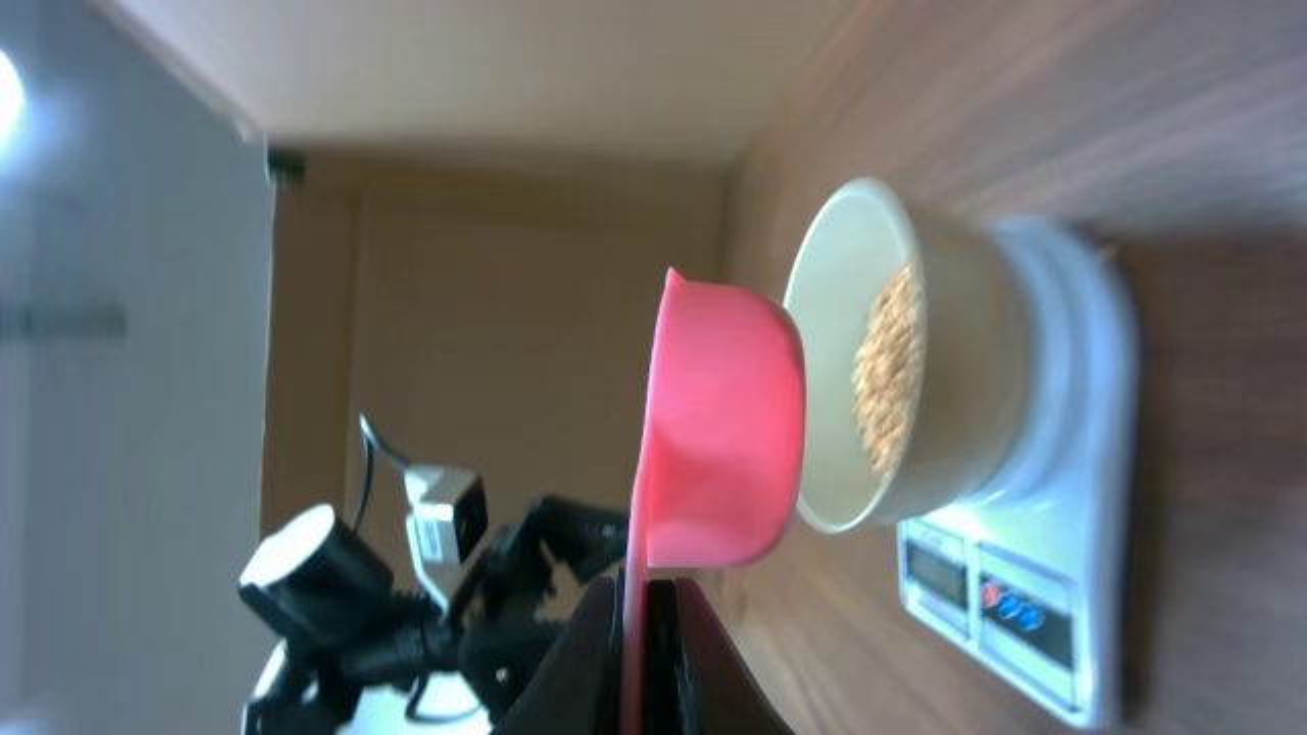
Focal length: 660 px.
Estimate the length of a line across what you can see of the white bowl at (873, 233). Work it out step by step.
Physical size ≈ 13.3 cm
Edge pixels: (898, 198), (920, 513)
Size in the image = sqrt((920 - 898)^2 + (513 - 198)^2) = 316 px
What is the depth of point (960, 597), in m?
0.35
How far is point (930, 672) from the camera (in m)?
0.40
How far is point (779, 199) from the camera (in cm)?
78.4
